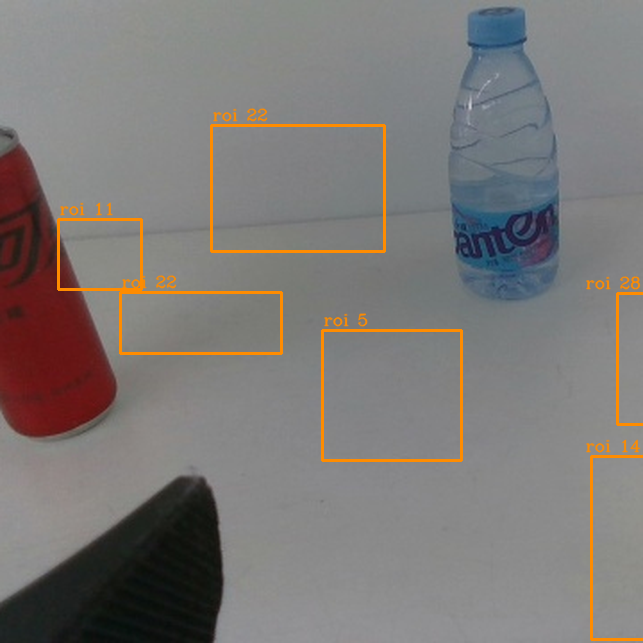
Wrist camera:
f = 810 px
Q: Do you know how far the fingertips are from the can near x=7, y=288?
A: 318 mm
